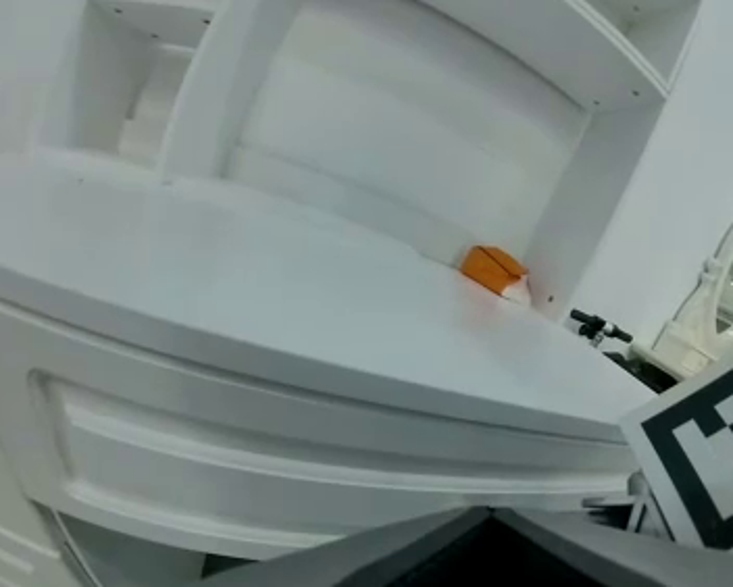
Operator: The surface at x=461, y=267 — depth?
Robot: ~0.656 metres.
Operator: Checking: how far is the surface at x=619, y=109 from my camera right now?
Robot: ~0.501 metres.
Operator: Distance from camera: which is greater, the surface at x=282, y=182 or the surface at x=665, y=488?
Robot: The surface at x=282, y=182.
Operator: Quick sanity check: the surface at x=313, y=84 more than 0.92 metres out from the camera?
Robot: No.
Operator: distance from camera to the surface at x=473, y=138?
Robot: ~0.635 metres.
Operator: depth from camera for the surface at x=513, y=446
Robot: ~0.154 metres.
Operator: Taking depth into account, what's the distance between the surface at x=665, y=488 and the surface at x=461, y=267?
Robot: ~0.623 metres.
